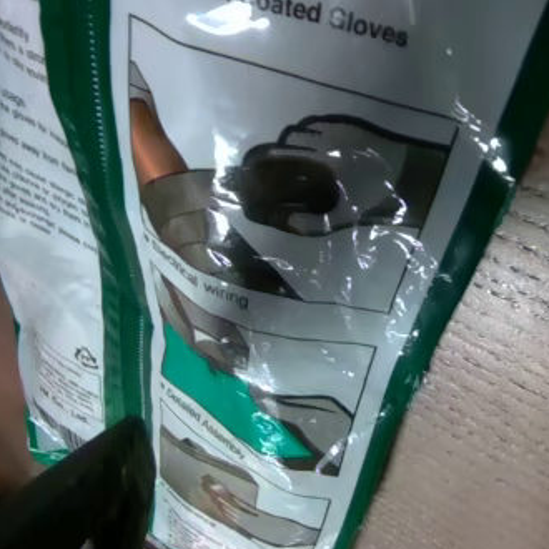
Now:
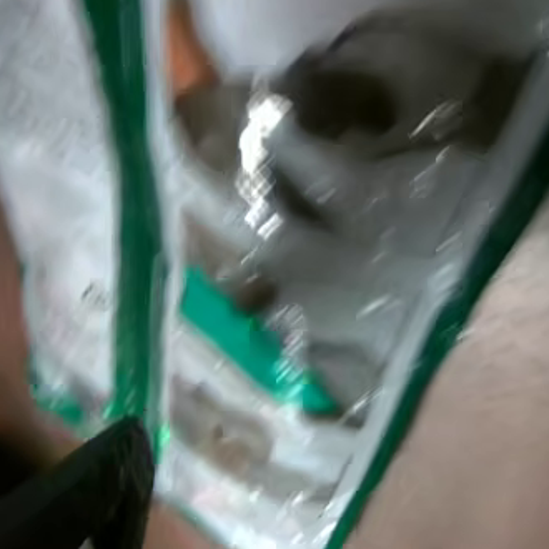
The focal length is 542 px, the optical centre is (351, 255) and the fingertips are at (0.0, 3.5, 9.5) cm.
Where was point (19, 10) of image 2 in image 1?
[6, 102]
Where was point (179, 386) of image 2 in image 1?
[166, 440]
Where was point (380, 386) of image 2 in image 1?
[352, 433]
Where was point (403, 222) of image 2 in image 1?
[354, 287]
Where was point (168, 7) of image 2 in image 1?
[136, 110]
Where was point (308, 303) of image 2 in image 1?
[277, 361]
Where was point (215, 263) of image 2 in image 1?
[191, 328]
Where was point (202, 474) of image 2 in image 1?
[195, 524]
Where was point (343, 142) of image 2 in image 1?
[294, 222]
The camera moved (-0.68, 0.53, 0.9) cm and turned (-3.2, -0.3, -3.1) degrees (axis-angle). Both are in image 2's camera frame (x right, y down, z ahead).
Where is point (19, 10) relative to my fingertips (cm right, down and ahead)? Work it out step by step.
In image 1: (6, 102)
Lens distortion: small
Without the rotation = (6, 102) rotated by (3.2, 0.3, 3.1) degrees = (13, 51)
Shift in y = 51 - 10 = 41 px
Pixels from centre = 51 - 255 = -204 px
Depth = (focal length × move down - pixels from centre × move ahead) / shift = (542 × 0.53 - (-204) × 0.9) / 41 = (287.26 - (-183.6)) / 41 = 470.86 / 41 = 11.5 cm
Right of the camera = (x - centre x) × depth / focal length = (19 - 351) × 11.5 / 542 = -7.0 cm
Down from the camera = (y - centre y) × depth / focal length = (10 - 255) × 11.5 / 542 = -5.2 cm
Offset = (right, down, depth) - fingertips = (-7.0, -5.2, 11.5) - (0.0, 3.5, 9.5) = (-7.0, -8.7, 2.0) cm
If I closed now, would that point be between the fingertips? no
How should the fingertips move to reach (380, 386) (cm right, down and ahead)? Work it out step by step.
In image 1: (352, 433)
Lens distortion: small
Without the rotation = (352, 433) rotated by (3.2, 0.3, 3.1) degrees = (346, 400)
Shift in x = 346 - 380 = -34 px
Pixels from centre = 346 - 351 = -5 px
Depth = (focal length × move right - pixels from centre × move ahead) / shift = (542 × (-0.68) - (-5) × 0.9) / (-34) = (-368.56 - (-4.5)) / (-34) = -364.06 / (-34) = 10.7 cm
Right of the camera = (x - centre x) × depth / focal length = (380 - 351) × 10.7 / 542 = 0.6 cm
Down from the camera = (y - centre y) × depth / focal length = (386 - 255) × 10.7 / 542 = 2.6 cm
Offset = (right, down, depth) - fingertips = (0.6, 2.6, 10.7) - (0.0, 3.5, 9.5) = (0.6, -0.9, 1.2) cm
If I closed now, would that point be between the fingertips? maybe
